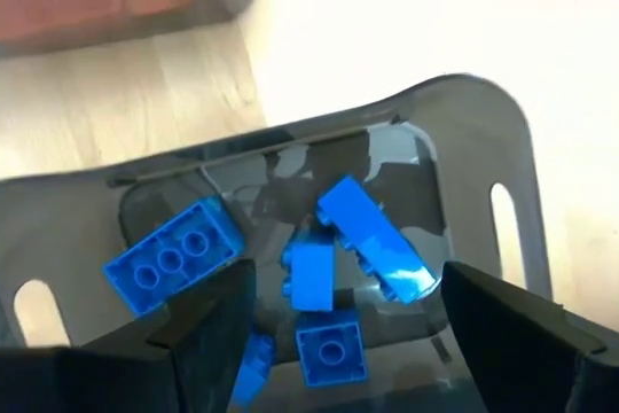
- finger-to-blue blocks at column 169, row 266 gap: 0.114 m.
